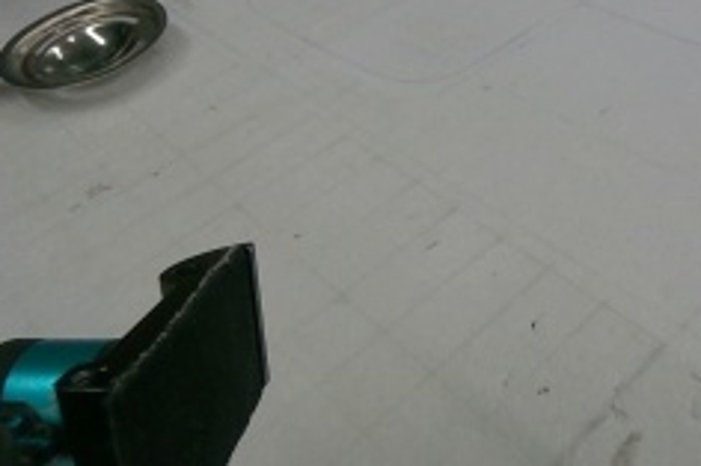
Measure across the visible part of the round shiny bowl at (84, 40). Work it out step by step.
Real size: about 7.3 cm
Edge pixels: (8, 79), (159, 3)
Size in pixels = sqrt((159 - 8)^2 + (79 - 3)^2) = 169 px
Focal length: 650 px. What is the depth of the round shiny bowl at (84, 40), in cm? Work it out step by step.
Depth = focal length * real size / size in pixels = 650 * 7.3 / 169 = 28.1 cm
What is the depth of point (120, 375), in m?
0.067
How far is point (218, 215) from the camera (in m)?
0.217
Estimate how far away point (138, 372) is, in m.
0.069
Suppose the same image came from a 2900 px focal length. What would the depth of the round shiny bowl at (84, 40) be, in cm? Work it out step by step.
Depth = focal length * real size / size in pixels = 2900 * 7.3 / 169 = 125.3 cm
